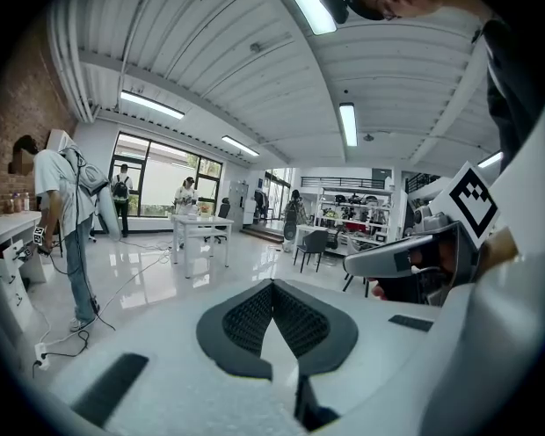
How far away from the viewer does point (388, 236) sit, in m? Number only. 2.756
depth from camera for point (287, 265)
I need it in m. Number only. 2.547
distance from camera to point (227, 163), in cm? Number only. 469.3
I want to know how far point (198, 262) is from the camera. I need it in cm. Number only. 204.2
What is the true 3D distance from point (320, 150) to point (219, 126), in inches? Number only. 110.0
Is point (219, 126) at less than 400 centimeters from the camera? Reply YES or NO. YES.
